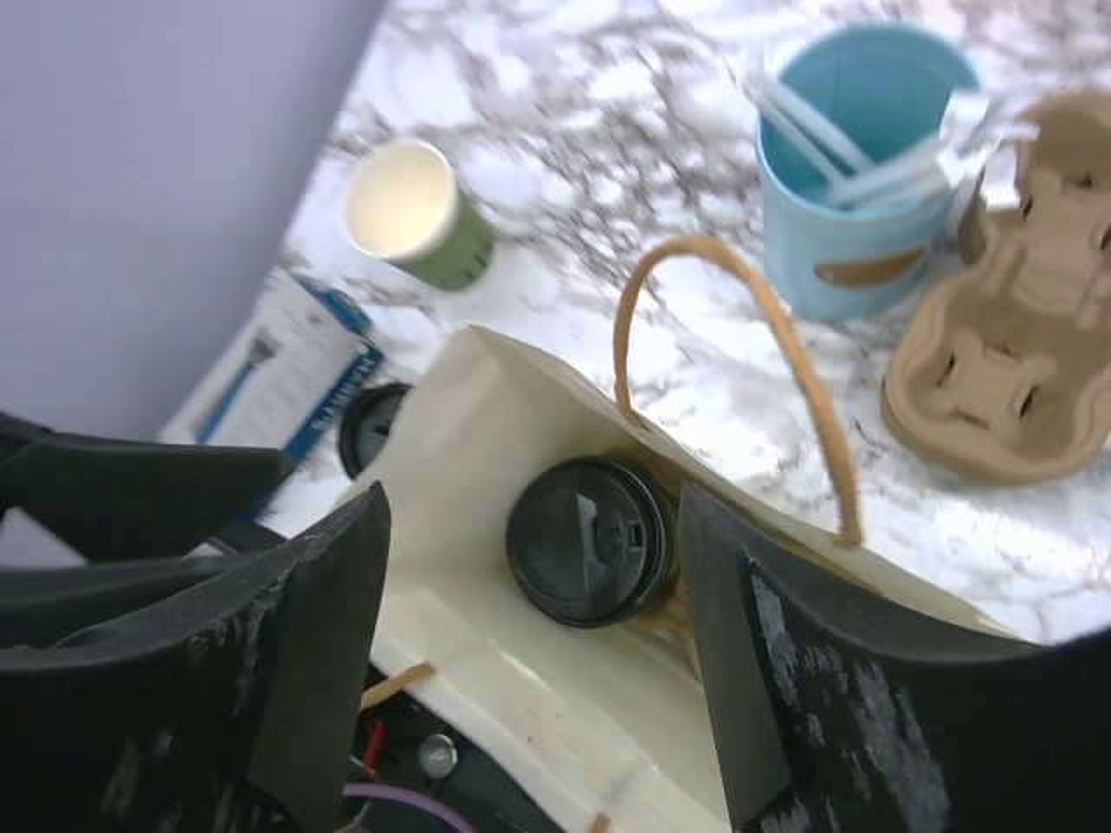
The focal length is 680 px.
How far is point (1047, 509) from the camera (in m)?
0.408
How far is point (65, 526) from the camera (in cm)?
23.9
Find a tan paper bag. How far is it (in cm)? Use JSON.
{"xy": [592, 715], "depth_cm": 26.6}
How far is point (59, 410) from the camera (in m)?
0.539
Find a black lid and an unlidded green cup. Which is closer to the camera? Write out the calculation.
Black lid: at (587, 542), depth: about 35.2 cm
Unlidded green cup: at (410, 217), depth: about 47.3 cm
Compare the depths: 35.2 < 47.3
Answer: black lid
